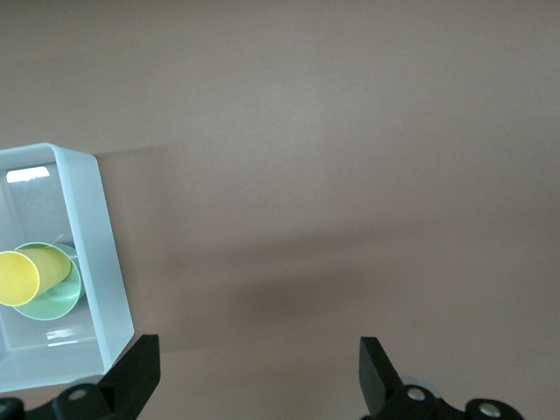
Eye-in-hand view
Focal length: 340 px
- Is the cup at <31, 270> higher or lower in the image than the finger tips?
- higher
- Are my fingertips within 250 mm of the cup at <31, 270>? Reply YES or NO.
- NO
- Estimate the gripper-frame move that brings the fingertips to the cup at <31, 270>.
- 335 mm to the left; 42 mm down; 294 mm forward
